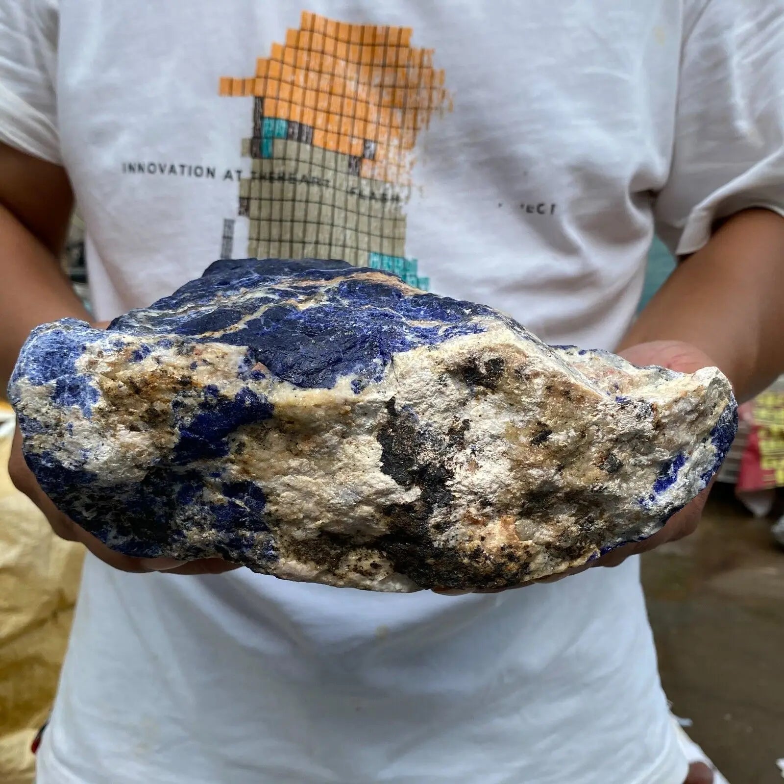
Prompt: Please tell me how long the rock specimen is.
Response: about 0.290 m

